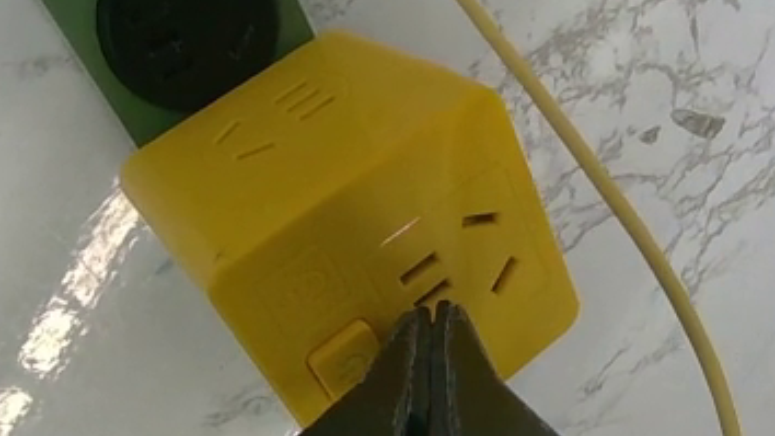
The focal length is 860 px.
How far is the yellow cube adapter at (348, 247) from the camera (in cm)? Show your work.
Actual span ≈ 5.7 cm
Edges: (229, 323), (516, 141)
Span in the image = √((516 - 229)² + (323 - 141)²) = 340 px
Depth = focal length · actual span / span in the image = 860 · 5.7 / 340 = 14.4 cm
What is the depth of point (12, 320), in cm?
20.9
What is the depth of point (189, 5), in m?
0.170
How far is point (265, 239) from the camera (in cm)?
13.2
